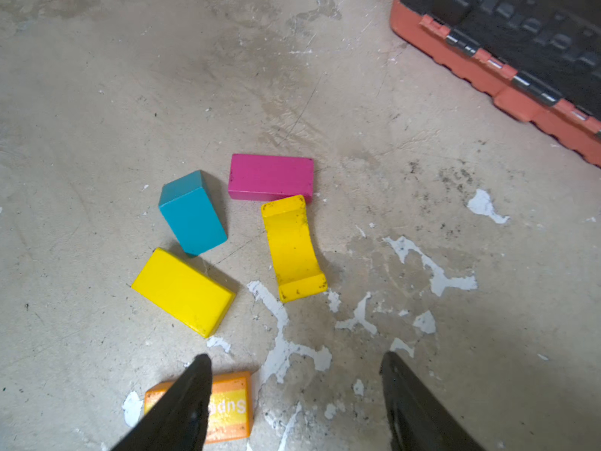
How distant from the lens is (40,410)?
5.83 inches

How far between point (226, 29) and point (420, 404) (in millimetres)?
290

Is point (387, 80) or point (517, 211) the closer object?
point (517, 211)

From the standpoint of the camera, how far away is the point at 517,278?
0.606ft

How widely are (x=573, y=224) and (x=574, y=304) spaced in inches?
2.28

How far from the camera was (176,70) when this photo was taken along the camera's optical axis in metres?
0.22

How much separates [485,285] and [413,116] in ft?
0.44

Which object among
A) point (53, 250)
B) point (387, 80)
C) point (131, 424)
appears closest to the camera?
point (131, 424)

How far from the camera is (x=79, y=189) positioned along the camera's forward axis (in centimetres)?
18.6

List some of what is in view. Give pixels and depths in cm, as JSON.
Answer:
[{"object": "yellow arch", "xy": [293, 248], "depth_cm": 17.1}, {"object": "orange block", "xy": [228, 406], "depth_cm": 14.2}, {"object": "magenta brick", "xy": [270, 176], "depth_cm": 18.1}, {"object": "teal block", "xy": [191, 213], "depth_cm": 16.5}, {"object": "yellow brick", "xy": [183, 291], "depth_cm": 15.7}]

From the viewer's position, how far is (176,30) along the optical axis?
23.1 centimetres

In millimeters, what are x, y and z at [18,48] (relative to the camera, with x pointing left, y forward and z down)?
(249, 217, -146)

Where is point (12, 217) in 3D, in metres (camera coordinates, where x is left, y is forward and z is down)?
(0.207, 0.177, -0.005)

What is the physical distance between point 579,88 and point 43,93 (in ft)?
1.34

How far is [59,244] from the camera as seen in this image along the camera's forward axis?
6.86 inches

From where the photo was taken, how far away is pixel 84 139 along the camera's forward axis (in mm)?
197

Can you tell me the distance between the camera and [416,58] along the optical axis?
23.6 cm

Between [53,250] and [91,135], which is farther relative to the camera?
[91,135]
